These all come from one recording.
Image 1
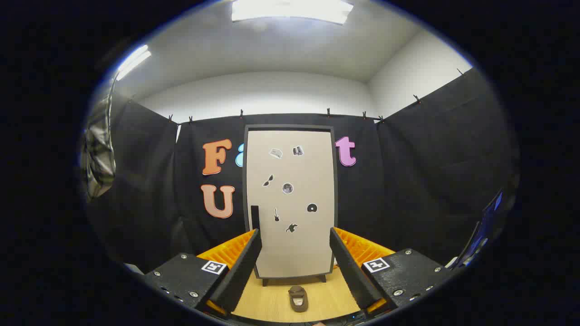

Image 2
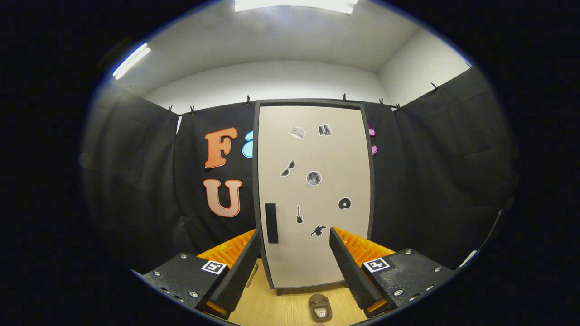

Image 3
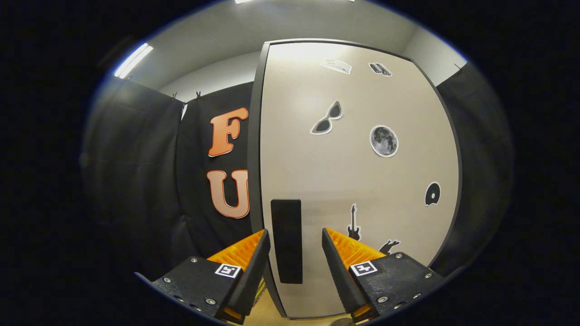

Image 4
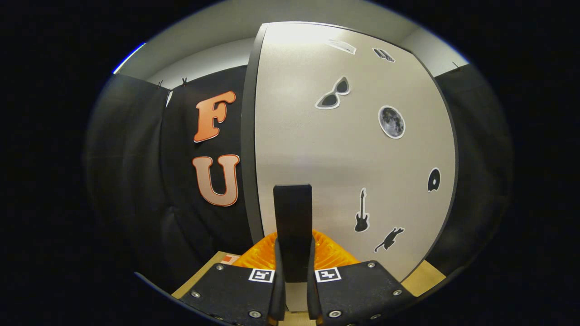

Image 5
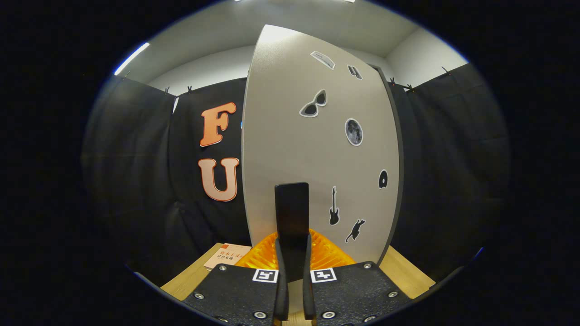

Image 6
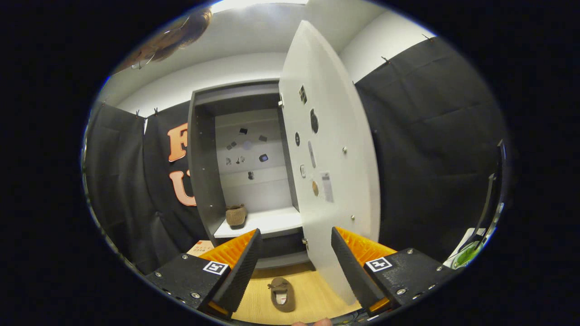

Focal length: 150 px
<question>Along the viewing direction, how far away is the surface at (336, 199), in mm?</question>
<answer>237</answer>
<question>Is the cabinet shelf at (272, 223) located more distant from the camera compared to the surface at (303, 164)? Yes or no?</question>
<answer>yes</answer>
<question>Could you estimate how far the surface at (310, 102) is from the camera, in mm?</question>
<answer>266</answer>
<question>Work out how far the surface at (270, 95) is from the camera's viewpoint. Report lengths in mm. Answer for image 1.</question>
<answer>1649</answer>
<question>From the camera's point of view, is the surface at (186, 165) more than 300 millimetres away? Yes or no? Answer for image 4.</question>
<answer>yes</answer>
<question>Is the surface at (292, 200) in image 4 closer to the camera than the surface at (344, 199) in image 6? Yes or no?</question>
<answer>yes</answer>
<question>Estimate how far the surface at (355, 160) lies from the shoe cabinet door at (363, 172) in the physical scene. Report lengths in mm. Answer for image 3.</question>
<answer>18</answer>
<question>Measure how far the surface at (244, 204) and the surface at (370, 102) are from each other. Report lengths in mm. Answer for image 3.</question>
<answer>693</answer>
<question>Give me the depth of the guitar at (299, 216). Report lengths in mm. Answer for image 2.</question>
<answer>404</answer>
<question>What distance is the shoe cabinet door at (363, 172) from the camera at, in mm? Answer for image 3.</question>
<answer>161</answer>
